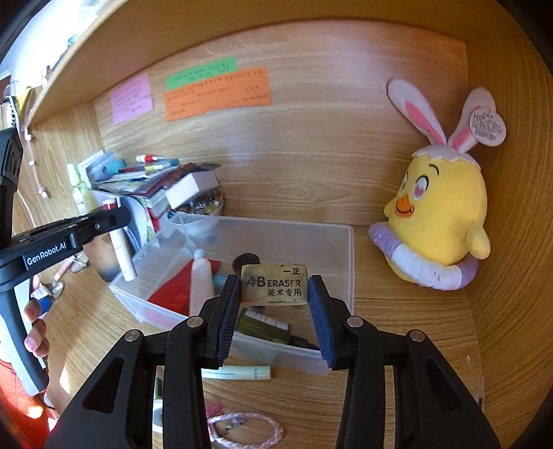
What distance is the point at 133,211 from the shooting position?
31.7cm

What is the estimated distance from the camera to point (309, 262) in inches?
11.58

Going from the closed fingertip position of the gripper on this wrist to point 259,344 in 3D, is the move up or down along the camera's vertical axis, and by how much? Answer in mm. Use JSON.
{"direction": "down", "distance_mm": 51}

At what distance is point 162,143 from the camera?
37.4 cm

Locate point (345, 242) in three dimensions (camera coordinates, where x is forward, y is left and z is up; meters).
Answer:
(0.250, -0.089, -0.016)

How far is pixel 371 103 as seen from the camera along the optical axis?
244 millimetres

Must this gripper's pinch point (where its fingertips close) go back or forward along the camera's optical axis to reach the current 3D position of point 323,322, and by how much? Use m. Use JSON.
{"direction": "back", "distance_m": 0.051}

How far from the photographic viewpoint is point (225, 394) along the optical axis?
0.164 meters

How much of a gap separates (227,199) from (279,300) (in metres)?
0.325

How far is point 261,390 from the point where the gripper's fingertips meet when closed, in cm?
12.9

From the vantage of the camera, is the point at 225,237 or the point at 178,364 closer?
the point at 178,364

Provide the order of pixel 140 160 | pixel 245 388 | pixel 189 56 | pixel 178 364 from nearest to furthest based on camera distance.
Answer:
pixel 178 364, pixel 245 388, pixel 189 56, pixel 140 160

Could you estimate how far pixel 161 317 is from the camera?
184mm

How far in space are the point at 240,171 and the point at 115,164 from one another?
0.333 metres

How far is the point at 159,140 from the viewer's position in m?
0.371

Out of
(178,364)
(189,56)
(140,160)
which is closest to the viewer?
(178,364)

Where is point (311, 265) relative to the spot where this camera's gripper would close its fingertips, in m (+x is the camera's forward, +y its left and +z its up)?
(0.167, -0.054, -0.015)

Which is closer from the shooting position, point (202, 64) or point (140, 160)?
point (202, 64)

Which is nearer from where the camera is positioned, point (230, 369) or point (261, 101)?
point (230, 369)

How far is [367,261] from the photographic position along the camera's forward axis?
294 mm

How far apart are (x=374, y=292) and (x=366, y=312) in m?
0.035

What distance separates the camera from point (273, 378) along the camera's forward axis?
0.177 meters

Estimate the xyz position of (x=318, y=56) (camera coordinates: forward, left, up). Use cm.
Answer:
(22.3, -6.4, 24.4)

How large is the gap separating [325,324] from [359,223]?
0.322m

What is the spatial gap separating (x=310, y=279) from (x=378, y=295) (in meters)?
0.184

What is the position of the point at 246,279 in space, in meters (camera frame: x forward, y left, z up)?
(0.123, 0.016, -0.030)

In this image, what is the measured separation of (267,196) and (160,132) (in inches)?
10.24
